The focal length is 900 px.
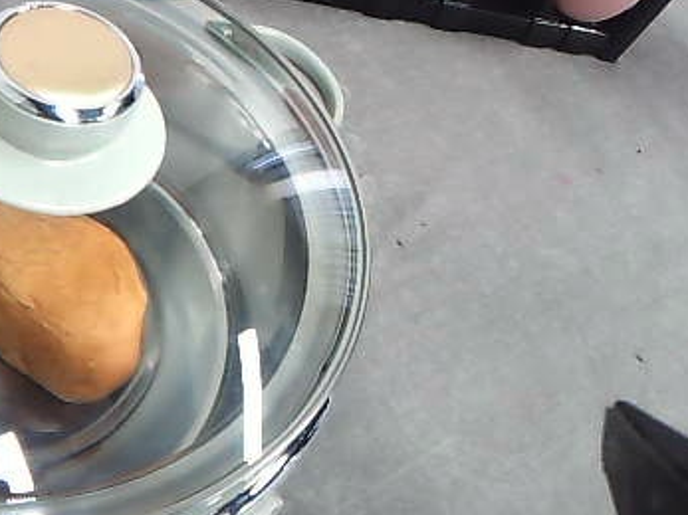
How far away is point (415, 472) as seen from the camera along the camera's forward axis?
45.9 cm

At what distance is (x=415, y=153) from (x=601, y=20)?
0.229m

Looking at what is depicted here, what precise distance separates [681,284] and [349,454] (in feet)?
0.974

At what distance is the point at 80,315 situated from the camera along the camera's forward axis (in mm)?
322

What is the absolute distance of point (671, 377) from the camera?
570 millimetres

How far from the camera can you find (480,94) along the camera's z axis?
2.141 ft

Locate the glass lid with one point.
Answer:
(248, 218)

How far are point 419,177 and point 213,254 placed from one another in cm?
19.7

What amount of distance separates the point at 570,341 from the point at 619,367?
35 mm

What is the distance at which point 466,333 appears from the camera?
1.714ft

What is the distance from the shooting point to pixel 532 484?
485 millimetres

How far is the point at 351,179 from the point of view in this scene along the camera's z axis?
0.353 m

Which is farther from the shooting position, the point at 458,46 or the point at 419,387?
the point at 458,46

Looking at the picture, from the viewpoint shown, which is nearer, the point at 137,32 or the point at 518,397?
the point at 137,32

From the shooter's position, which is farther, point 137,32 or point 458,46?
point 458,46

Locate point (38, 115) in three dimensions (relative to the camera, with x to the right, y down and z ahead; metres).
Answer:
(-0.084, -0.039, 0.245)

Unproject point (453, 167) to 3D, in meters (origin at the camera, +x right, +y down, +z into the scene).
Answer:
(0.072, -0.060, 0.597)

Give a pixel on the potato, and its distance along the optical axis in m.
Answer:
(44, 294), 0.320 m

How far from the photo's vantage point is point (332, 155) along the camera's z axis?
0.362m
